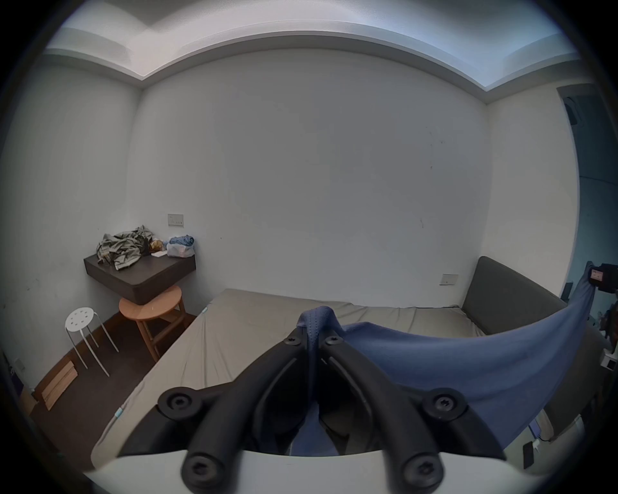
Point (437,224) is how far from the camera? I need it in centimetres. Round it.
about 108 cm
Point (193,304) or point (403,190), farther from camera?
point (193,304)
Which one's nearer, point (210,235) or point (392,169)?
point (392,169)
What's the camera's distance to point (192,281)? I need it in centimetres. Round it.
about 134 cm
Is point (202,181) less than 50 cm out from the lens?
no
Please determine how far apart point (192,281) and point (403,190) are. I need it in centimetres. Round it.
about 174 cm
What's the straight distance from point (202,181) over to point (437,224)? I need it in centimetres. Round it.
about 168 cm
